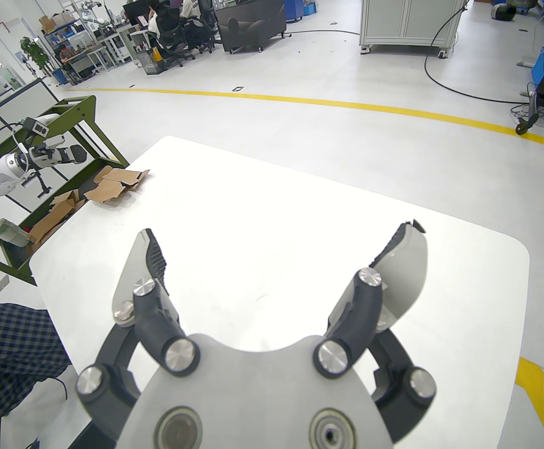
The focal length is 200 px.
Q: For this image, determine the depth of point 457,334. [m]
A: As far as I can tell, point 457,334 is 0.25 m from the camera.
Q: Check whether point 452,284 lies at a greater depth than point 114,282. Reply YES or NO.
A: NO
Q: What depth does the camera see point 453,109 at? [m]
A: Looking through the camera, point 453,109 is about 1.32 m away.
